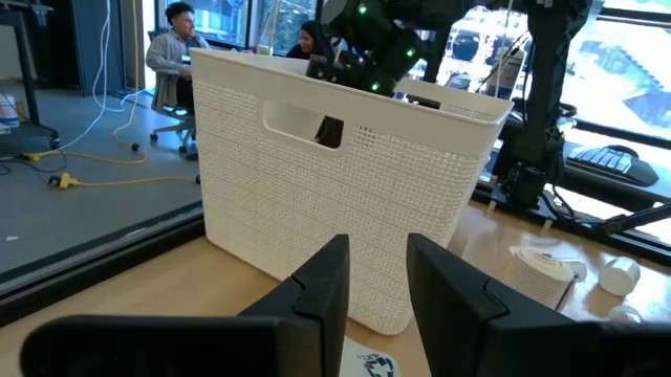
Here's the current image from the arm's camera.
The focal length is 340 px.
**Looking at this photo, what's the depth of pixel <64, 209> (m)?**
1.938 m

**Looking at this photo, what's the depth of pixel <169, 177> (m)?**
2.507 m

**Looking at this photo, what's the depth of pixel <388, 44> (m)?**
0.384 m

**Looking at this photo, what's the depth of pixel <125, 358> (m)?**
0.036 m

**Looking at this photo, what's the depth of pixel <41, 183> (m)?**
2.140 m

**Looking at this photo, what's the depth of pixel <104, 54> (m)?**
3.649 m

